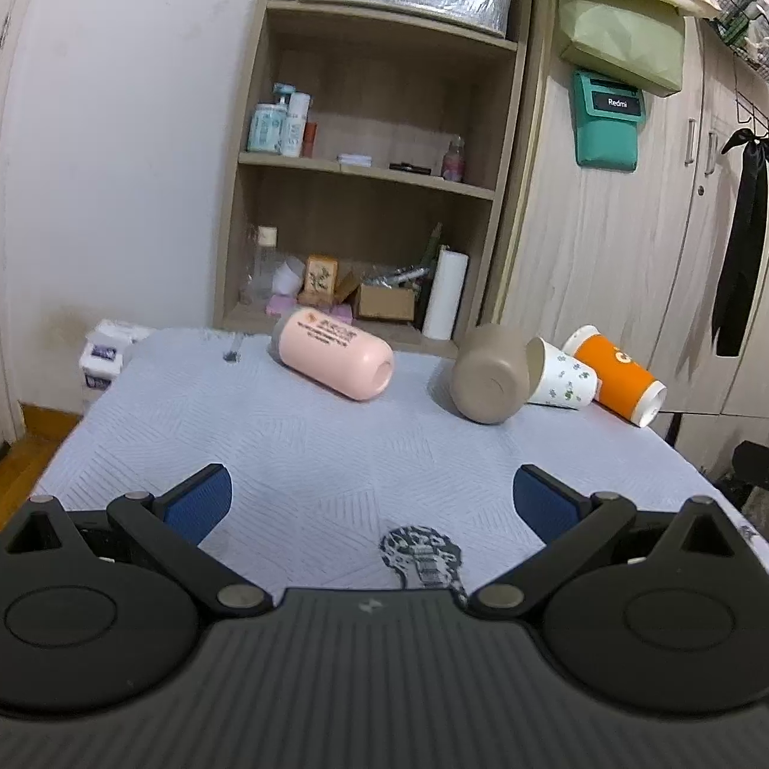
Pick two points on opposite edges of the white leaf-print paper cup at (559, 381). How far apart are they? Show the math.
Actual span: about 6.1 cm
Opposite edges: (556, 407), (563, 351)
Span in the image = sqrt((563 - 556)^2 + (407 - 351)^2) = 56 px
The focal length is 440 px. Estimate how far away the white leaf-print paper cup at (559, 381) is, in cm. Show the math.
Distance = focal length * actual span / span in the image = 440 * 6.1 / 56 = 47.9 cm
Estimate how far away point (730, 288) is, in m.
0.648
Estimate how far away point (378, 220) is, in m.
1.008
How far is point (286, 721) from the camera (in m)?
0.037
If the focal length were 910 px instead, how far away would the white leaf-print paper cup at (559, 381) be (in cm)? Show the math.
Distance = focal length * actual span / span in the image = 910 * 6.1 / 56 = 99.1 cm
